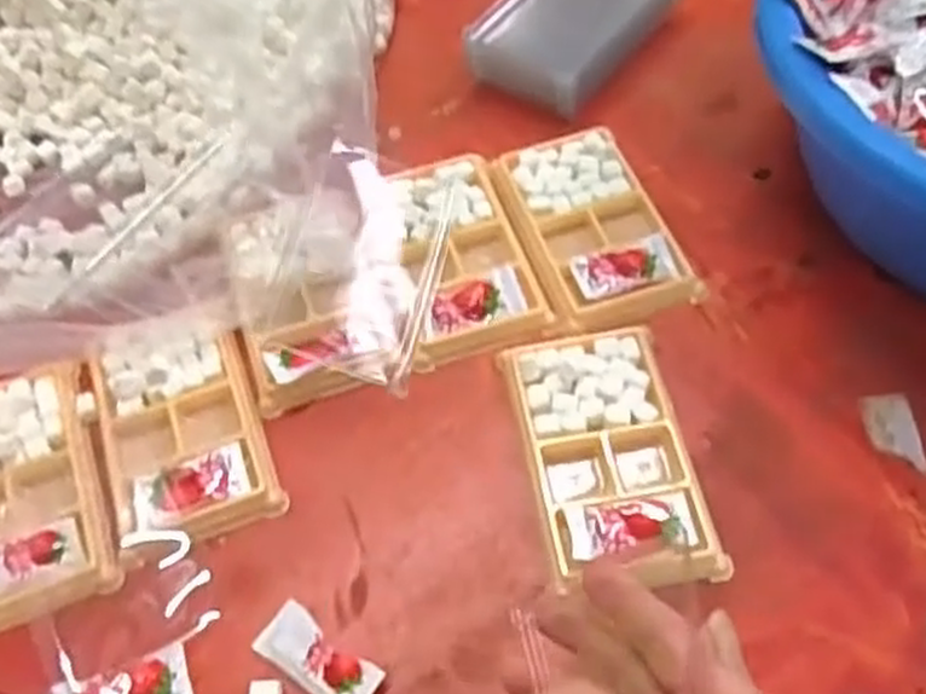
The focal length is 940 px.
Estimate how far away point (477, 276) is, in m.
0.521
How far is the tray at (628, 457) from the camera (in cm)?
44.7
